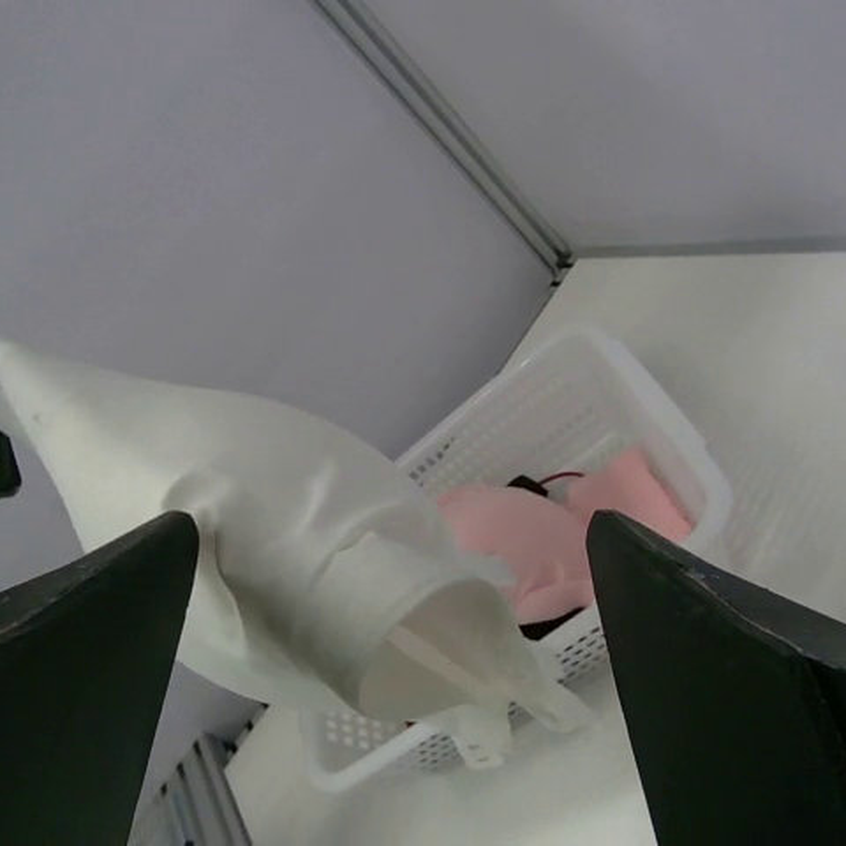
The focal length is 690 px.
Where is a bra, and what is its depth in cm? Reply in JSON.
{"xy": [288, 531], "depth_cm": 14.6}
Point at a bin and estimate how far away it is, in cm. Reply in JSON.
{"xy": [638, 415], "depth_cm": 49.4}
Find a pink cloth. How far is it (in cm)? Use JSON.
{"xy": [541, 531], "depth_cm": 51.0}
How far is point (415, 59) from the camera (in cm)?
73.5
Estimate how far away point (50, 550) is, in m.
0.69
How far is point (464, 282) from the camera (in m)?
0.86
